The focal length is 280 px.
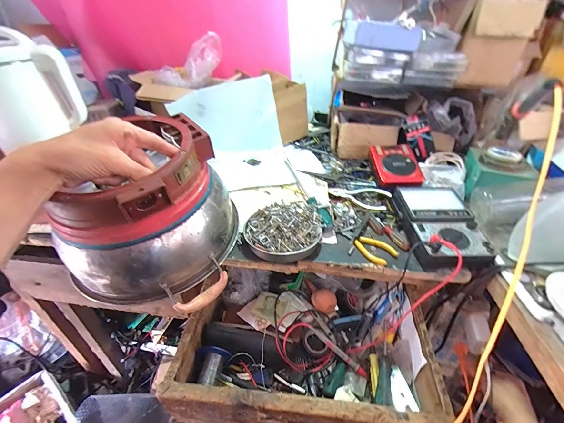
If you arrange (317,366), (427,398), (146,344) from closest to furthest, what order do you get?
(427,398), (317,366), (146,344)

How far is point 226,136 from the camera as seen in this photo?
70.7cm

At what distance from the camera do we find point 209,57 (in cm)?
75.3

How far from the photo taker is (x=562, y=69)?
2.072 feet

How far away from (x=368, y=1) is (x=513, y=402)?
35.97 inches

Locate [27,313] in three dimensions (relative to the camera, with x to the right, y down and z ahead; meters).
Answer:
(-0.886, 0.354, 0.966)

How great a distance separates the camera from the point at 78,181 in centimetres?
32.7

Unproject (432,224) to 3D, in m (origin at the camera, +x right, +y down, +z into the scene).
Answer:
(0.253, 0.021, 0.466)

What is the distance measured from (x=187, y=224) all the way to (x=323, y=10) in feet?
2.587

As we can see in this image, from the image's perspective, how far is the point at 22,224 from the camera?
0.952ft

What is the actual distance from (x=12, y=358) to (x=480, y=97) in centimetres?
161.0

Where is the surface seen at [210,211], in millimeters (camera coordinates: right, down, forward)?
(-110, 0, 430)

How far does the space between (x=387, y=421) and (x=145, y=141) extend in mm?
474

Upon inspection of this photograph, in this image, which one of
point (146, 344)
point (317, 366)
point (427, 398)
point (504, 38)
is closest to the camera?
point (427, 398)

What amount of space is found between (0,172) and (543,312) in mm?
649

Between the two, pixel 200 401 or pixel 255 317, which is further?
pixel 255 317

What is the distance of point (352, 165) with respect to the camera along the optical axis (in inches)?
26.23

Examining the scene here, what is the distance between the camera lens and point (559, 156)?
0.604 metres

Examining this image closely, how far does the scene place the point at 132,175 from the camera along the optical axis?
33.4 centimetres

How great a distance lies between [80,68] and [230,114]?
587mm

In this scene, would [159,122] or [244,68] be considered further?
[244,68]

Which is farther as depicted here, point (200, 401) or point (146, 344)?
point (146, 344)

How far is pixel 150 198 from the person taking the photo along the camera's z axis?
13.46 inches
